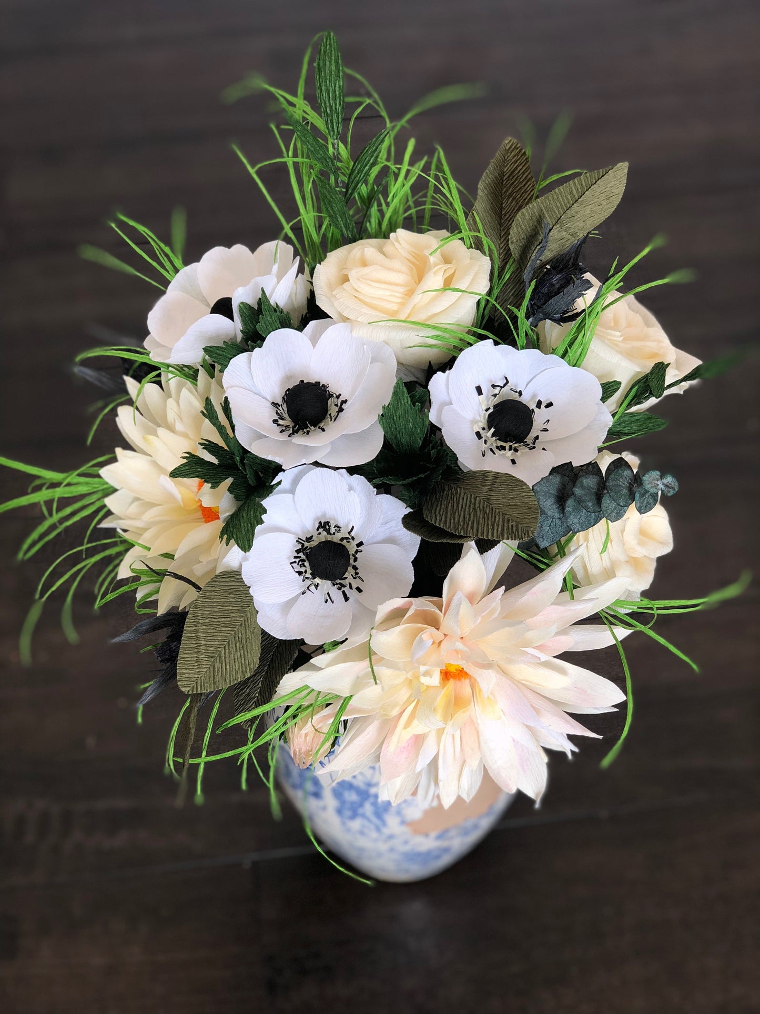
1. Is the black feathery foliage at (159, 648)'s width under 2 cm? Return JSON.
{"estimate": false}
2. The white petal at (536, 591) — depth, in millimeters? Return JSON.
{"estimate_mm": 591}
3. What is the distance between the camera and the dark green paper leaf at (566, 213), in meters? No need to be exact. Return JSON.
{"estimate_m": 0.63}
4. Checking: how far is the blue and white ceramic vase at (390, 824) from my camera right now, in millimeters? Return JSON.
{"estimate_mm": 801}
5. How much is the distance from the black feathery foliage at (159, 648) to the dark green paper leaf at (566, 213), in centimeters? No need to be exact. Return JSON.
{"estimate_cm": 28}
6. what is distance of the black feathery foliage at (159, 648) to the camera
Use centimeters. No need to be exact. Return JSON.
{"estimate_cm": 63}
